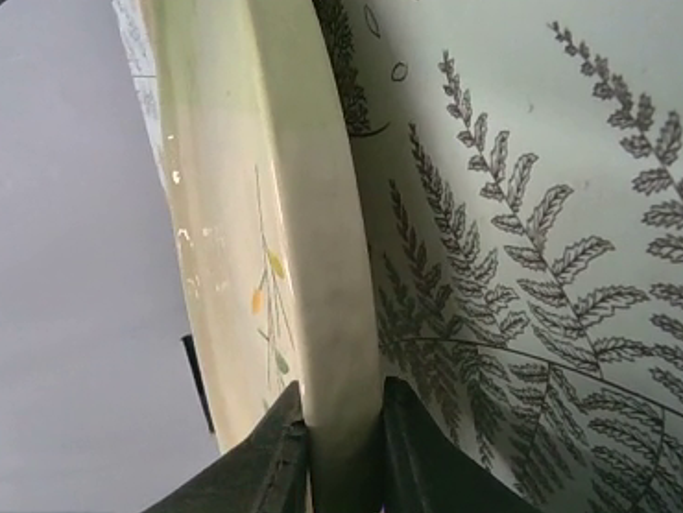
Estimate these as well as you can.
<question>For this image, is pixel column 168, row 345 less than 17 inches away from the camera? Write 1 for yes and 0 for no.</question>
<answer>0</answer>
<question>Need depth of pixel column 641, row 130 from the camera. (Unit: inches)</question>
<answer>It's roughly 3.3 inches from the lens.</answer>
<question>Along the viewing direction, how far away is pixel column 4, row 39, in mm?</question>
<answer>Roughly 461 millimetres.</answer>
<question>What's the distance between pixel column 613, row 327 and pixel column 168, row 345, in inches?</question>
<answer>Close to 20.0 inches.</answer>
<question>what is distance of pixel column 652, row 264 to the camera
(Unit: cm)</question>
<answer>Maybe 8.8 centimetres.</answer>
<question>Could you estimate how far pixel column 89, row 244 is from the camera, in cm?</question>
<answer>52.1 centimetres, roughly.</answer>
